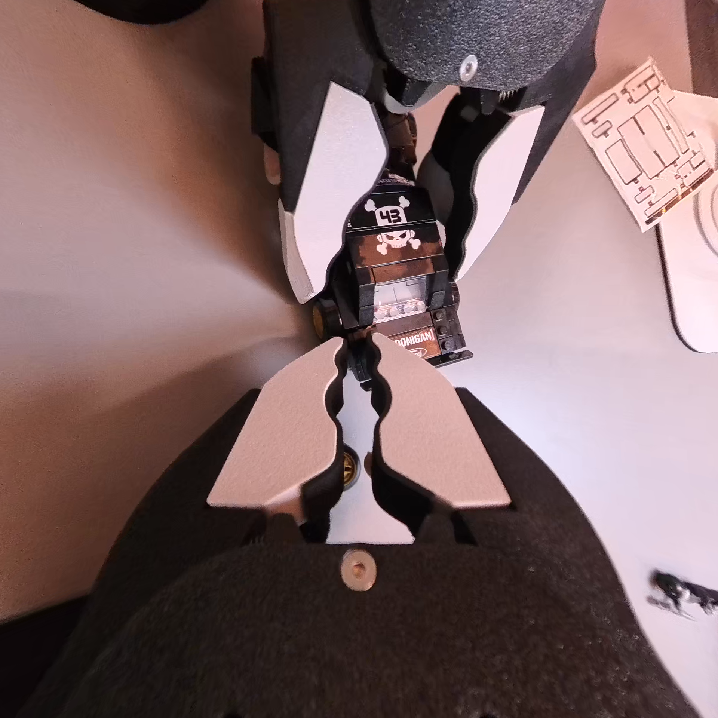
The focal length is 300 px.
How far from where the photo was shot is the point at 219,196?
163 mm

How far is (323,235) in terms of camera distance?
0.398 feet

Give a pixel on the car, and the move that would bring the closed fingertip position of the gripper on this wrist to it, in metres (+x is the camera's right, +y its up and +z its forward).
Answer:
(400, 279), offset (0.020, 0.029, -0.003)

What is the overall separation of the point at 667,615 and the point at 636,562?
1.80 inches

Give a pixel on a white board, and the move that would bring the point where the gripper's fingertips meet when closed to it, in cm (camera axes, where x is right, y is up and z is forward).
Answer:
(691, 303), offset (26.9, 3.7, 9.9)

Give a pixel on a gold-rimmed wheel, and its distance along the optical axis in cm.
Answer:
(322, 318), 15.0 cm

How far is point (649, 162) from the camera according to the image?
0.236 meters

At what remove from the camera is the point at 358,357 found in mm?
148

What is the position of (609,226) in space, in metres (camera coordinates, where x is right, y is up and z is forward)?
(0.194, 0.103, 0.234)

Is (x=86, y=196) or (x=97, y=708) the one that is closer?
(x=97, y=708)

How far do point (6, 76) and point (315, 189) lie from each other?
0.173m

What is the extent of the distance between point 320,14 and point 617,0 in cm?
36.9

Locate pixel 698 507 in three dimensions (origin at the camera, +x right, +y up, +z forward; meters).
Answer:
(0.259, -0.113, 0.229)

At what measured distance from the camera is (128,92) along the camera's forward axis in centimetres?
15.6

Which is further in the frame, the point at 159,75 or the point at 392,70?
the point at 159,75

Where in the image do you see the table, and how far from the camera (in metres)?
(544, 388), 0.205 metres

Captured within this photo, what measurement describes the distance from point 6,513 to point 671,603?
1.276 feet

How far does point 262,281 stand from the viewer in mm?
165

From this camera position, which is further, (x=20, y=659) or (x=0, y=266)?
(x=0, y=266)

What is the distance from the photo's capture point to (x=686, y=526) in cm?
22.5

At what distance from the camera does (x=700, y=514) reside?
0.229 metres
